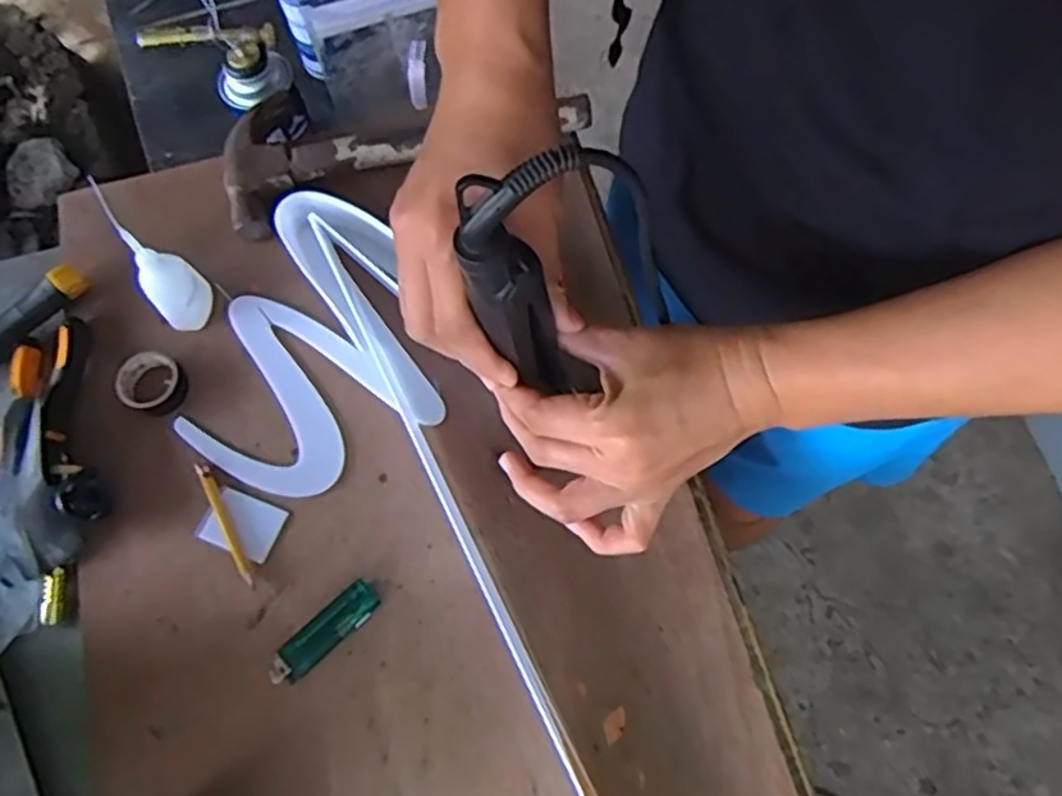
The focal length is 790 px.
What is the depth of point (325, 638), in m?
0.51
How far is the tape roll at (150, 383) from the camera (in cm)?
57.4
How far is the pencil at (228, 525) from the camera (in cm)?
54.1
